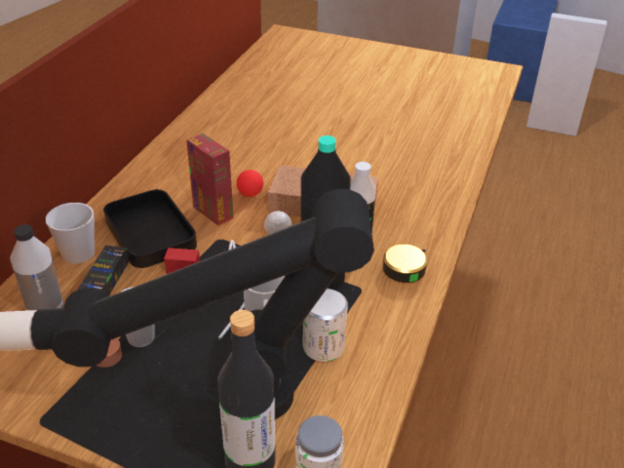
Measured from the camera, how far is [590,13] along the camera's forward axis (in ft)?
12.05

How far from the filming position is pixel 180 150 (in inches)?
71.08

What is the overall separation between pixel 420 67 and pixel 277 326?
132.6cm

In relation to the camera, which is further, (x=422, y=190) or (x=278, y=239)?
(x=422, y=190)

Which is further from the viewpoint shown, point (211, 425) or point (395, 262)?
point (395, 262)

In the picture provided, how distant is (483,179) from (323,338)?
2.260ft

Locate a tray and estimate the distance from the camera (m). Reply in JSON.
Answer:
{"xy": [149, 226], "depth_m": 1.564}

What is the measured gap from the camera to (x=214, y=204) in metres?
1.55

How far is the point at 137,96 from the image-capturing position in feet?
5.99

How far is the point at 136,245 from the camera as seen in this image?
1515mm

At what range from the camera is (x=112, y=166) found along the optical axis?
1.79 meters

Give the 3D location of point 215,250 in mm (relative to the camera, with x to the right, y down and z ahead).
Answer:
(-196, 33, 1511)

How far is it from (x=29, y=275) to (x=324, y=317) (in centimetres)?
51.7

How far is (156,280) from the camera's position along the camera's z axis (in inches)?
41.43

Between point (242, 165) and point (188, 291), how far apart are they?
77.3cm

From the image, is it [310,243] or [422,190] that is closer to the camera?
[310,243]

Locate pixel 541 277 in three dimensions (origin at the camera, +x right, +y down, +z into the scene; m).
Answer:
(0.782, 0.148, 2.526)

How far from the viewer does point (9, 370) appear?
125.4 cm
